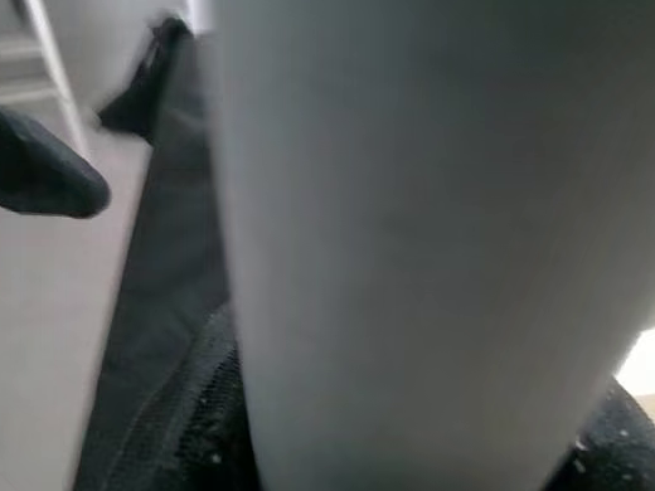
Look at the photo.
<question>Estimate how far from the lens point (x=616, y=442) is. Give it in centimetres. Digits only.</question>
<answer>6.1</answer>
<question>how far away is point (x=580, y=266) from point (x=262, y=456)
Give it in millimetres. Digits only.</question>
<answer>41</answer>
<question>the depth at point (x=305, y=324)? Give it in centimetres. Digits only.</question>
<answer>5.6</answer>
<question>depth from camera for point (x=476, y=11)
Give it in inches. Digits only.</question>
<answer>1.5</answer>
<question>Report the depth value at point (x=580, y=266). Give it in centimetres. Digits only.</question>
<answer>4.7</answer>
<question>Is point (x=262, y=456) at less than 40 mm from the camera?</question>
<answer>No.</answer>
